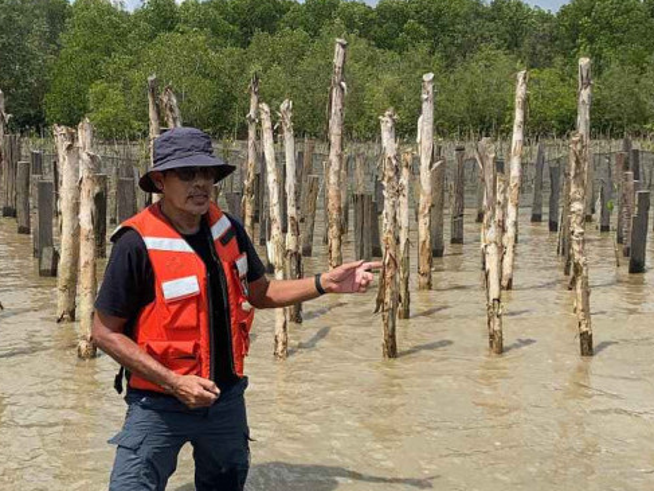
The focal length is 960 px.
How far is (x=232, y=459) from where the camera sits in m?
4.61

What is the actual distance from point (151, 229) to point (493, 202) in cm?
493

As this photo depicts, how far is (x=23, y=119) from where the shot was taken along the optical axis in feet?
169

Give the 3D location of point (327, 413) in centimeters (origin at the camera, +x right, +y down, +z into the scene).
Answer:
(0, 116, 667)

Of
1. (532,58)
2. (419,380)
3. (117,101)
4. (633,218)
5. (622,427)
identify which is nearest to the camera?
(622,427)

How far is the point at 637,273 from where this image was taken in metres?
12.6

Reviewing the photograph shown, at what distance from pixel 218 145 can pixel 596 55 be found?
4854 cm

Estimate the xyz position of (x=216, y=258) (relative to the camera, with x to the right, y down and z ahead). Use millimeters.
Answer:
(-500, 61, 4338)

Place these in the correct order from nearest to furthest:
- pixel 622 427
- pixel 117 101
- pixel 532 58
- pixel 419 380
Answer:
pixel 622 427
pixel 419 380
pixel 117 101
pixel 532 58

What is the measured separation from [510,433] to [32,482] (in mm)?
2995

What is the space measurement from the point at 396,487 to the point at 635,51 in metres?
56.2

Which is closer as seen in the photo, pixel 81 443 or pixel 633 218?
pixel 81 443

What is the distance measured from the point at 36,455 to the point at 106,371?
193cm

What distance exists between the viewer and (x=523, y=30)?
239ft

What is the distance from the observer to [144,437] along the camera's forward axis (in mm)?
4242

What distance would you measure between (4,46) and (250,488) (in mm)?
43930

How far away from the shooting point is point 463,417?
6.62 meters

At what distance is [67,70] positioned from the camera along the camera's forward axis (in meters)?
47.8

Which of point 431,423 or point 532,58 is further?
point 532,58

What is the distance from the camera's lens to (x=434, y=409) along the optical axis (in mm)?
6807

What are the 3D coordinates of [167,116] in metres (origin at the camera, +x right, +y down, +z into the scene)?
(-1.46, -1.18, 8.71)

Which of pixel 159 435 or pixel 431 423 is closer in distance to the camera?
pixel 159 435

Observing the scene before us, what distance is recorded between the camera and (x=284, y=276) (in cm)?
825
